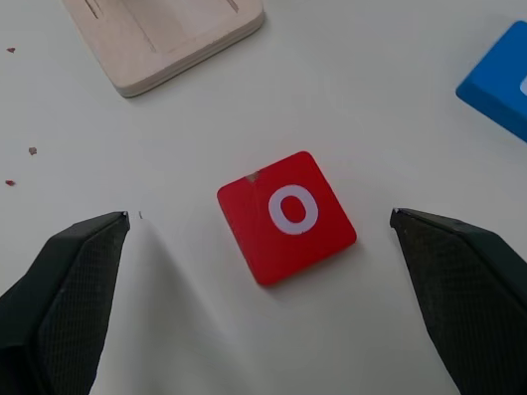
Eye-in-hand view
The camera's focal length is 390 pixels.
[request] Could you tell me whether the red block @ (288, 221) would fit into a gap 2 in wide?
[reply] Yes
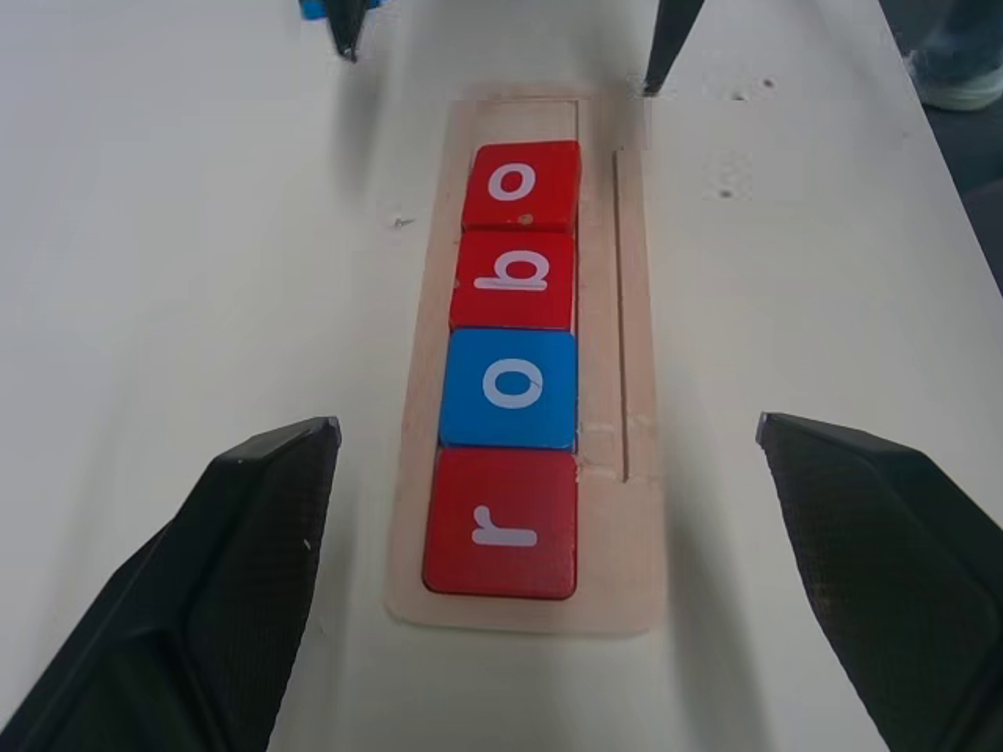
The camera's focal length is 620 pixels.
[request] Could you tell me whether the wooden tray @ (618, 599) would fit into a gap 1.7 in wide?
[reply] No
